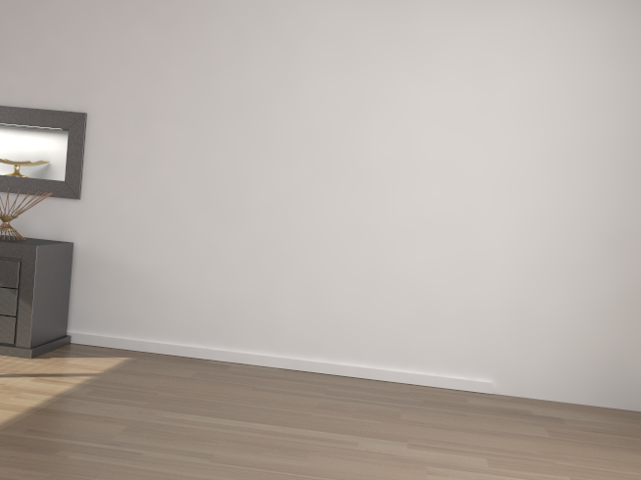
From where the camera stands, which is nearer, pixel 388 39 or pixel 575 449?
pixel 575 449

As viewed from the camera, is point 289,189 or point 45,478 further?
point 289,189

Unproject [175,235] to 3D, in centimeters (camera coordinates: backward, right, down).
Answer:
(-507, -85, -3)

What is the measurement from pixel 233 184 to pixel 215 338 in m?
0.91

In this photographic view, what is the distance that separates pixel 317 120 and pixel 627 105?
1.69 m

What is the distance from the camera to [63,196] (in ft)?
16.8

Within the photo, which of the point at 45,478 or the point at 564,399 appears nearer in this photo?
the point at 45,478

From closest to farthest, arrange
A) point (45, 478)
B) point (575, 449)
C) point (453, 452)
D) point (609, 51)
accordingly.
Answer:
point (45, 478)
point (453, 452)
point (575, 449)
point (609, 51)

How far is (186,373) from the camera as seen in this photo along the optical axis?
461 centimetres

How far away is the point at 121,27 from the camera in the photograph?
507cm

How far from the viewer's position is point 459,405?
4.52 metres

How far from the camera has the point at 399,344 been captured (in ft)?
16.2

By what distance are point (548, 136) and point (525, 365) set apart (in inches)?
50.3

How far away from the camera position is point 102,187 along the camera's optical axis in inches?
201

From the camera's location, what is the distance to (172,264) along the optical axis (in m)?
5.08

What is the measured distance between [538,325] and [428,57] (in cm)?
162

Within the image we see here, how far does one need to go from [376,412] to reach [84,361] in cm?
163

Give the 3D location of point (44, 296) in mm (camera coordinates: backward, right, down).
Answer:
(-4733, -1518, 310)

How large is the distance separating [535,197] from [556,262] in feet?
1.23

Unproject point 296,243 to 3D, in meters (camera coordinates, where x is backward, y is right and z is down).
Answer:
(-5.00, -0.14, 0.02)

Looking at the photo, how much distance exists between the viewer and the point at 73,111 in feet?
16.8

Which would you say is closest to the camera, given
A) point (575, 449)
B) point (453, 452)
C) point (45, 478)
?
point (45, 478)

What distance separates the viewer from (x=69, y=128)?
510cm
